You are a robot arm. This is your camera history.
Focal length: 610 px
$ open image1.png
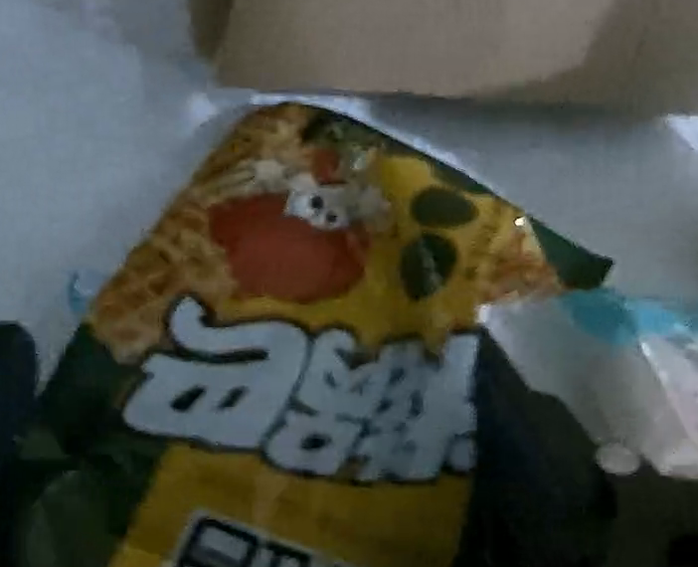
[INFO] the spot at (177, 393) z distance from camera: 11.7 cm
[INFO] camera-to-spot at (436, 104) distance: 21.7 cm
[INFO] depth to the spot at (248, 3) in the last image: 13.4 cm
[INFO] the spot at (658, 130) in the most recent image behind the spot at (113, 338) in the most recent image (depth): 14.0 cm
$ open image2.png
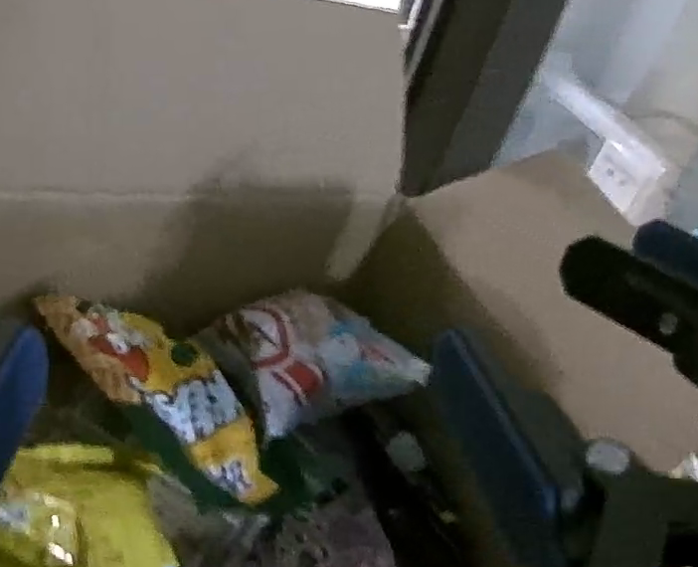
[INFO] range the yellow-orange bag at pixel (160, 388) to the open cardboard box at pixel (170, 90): 14.6 cm
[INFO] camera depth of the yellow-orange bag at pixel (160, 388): 27.0 cm
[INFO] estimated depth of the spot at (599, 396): 27.8 cm
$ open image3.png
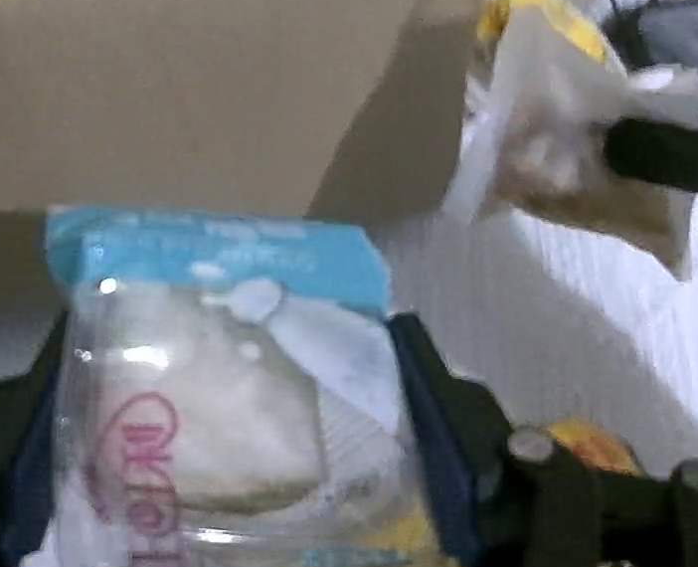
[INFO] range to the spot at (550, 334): 29.4 cm
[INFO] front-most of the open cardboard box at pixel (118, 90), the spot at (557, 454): the spot at (557, 454)
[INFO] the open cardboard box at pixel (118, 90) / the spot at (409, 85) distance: 11.8 cm
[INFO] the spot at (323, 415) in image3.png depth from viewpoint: 9.5 cm
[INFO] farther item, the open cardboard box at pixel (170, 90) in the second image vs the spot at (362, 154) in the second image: the spot at (362, 154) in the second image
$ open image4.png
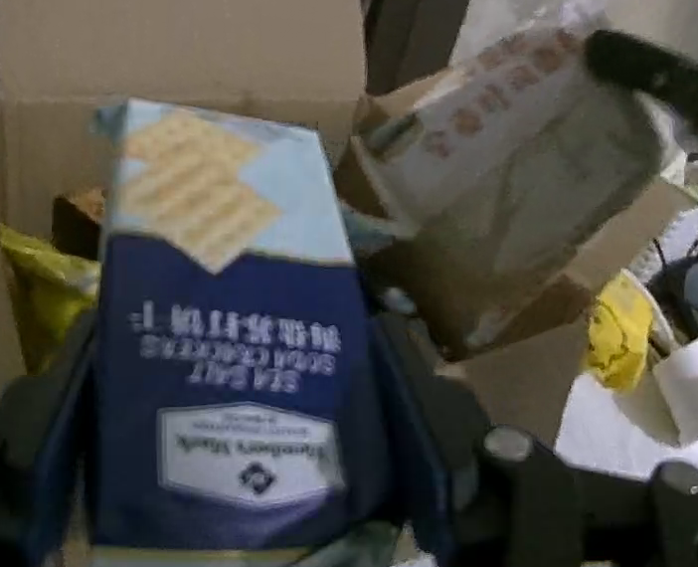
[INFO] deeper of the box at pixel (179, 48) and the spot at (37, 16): the box at pixel (179, 48)
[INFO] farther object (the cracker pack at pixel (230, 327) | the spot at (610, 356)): the spot at (610, 356)
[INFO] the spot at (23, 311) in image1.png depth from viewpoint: 13.5 cm
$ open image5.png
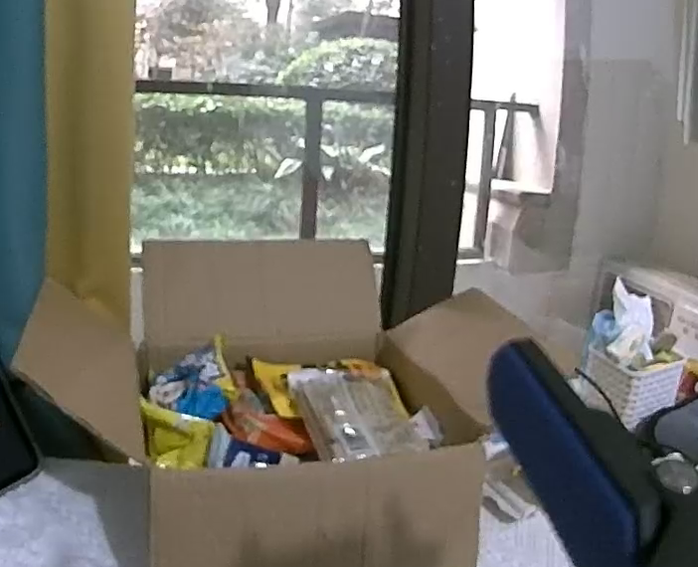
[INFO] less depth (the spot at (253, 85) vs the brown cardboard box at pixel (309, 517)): the brown cardboard box at pixel (309, 517)
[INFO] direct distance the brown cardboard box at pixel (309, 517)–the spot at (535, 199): 56.9 cm
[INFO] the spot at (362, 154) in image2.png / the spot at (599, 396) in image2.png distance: 18.8 cm
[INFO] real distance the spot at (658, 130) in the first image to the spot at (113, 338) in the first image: 25.6 cm
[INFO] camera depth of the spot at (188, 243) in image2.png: 31.7 cm
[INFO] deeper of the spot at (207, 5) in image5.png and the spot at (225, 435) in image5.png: the spot at (207, 5) in image5.png
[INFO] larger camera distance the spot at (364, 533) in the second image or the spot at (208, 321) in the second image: the spot at (208, 321) in the second image
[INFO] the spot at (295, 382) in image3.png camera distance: 9.7 cm
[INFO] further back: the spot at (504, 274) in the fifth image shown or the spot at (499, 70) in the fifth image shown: the spot at (504, 274) in the fifth image shown
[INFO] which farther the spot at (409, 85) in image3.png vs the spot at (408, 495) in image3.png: the spot at (409, 85) in image3.png
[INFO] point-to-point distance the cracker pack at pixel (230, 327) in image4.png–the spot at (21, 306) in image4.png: 18.1 cm
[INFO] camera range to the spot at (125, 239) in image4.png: 10.1 cm
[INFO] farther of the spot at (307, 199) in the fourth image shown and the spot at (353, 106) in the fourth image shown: the spot at (353, 106) in the fourth image shown
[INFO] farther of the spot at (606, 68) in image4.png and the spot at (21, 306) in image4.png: the spot at (21, 306) in image4.png
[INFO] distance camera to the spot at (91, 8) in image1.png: 18.7 cm
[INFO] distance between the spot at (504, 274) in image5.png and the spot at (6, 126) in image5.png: 66.0 cm
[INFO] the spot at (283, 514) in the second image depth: 30.7 cm
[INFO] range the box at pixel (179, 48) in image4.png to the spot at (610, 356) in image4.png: 35.9 cm
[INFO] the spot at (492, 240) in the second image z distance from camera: 34.2 cm
